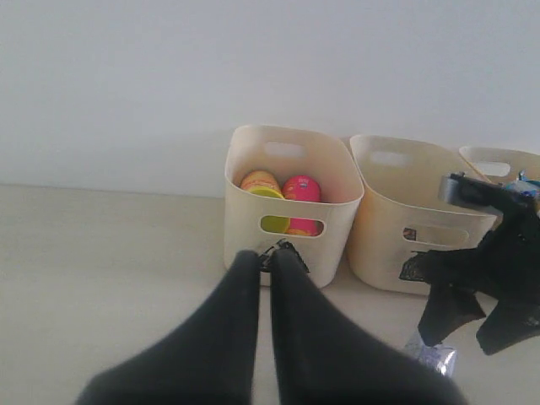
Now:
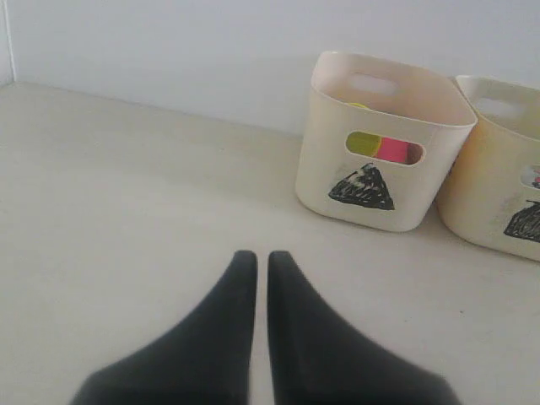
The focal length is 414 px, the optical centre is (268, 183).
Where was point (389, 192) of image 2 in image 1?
[302, 259]
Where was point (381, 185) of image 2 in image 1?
[295, 254]
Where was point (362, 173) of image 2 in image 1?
[278, 247]
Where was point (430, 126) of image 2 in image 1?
[326, 207]
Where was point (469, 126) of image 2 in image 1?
[358, 200]
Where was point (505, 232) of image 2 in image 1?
[400, 277]
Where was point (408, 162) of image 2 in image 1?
[314, 234]
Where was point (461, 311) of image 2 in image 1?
hidden
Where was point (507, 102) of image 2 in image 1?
[396, 153]
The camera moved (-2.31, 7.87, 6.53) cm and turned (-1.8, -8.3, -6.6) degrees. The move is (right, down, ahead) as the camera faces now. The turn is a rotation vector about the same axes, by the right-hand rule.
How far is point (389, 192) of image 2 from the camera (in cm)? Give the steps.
Match in image 1: (302, 259)
Lens distortion: small
Without the rotation = (302, 259) rotated by (1.8, 8.3, 6.6) degrees = (355, 254)
Disparity in y = 254 - 192 = 62 px
Pixels from centre = 254 - 183 = 71 px
Depth = (focal length * move down - pixels from centre * move ahead) / disparity = (414 * 7.87 - 71 * 6.53) / 62 = (3258.18 - 463.63) / 62 = 2794.55 / 62 = 45.1 cm
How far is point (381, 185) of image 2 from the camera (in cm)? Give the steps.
Match in image 1: (295, 254)
Lens distortion: small
Without the rotation = (295, 254) rotated by (1.8, 8.3, 6.6) degrees = (348, 248)
Disparity in y = 248 - 185 = 63 px
Pixels from centre = 248 - 183 = 65 px
Depth = (focal length * move down - pixels from centre * move ahead) / disparity = (414 * 7.87 - 65 * 6.53) / 63 = (3258.18 - 424.45) / 63 = 2833.73 / 63 = 45.0 cm
